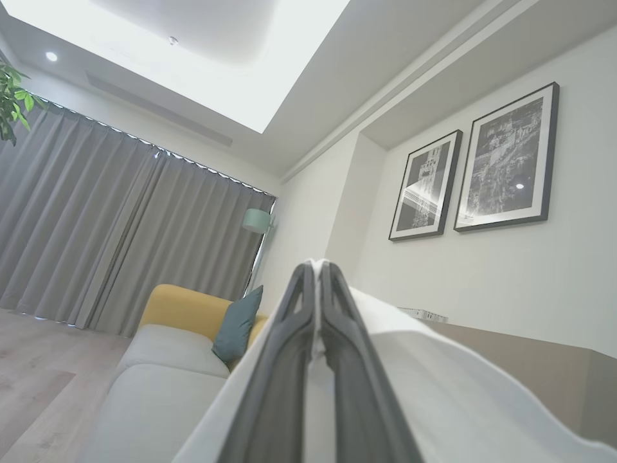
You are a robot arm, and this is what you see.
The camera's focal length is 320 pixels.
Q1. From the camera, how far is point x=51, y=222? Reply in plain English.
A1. Depth: 3.13m.

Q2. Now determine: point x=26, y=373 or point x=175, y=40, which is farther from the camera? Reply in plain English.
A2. Point x=175, y=40 is further away.

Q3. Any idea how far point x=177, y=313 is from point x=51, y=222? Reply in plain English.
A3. Around 1.71m, point to point.

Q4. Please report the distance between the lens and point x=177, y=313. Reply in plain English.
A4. Close to 2.69m.

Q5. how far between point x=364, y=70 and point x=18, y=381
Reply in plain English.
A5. Around 2.79m.

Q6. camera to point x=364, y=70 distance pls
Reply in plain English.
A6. It's 2.21m away.

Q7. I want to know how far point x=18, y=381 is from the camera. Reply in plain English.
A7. 1.59m, roughly.

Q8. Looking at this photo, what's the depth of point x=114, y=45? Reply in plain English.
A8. It's 2.86m away.

